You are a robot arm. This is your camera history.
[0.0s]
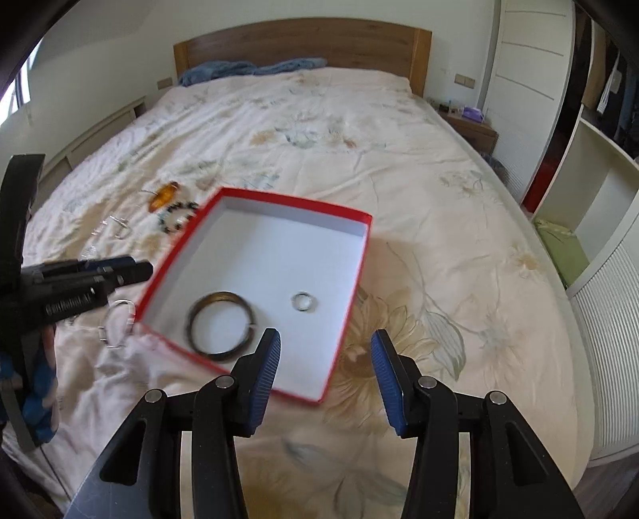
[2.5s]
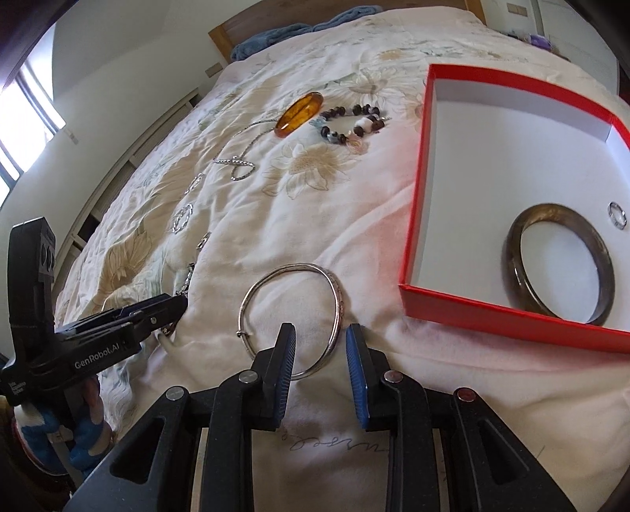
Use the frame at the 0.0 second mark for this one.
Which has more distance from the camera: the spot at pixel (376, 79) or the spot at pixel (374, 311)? the spot at pixel (376, 79)
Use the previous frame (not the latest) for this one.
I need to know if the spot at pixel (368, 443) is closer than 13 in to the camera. yes
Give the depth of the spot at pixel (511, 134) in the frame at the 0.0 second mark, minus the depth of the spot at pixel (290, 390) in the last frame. 35.5 in
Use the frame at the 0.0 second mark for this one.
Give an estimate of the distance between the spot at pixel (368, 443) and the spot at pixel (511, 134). ~67.3 in
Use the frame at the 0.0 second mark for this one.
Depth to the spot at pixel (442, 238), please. ~11.3 in
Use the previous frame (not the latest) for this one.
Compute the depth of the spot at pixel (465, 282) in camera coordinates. ~9.7 in
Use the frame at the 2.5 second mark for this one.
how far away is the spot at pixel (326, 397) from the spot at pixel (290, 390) ~0.7 in
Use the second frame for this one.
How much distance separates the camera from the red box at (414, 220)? ~3.3 in
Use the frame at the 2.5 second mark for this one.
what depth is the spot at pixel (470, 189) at ~4.7 in
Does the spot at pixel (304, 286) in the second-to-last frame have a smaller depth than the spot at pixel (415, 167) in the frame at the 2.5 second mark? no
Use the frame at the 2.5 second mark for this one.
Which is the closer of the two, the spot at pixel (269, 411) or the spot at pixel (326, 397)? the spot at pixel (269, 411)
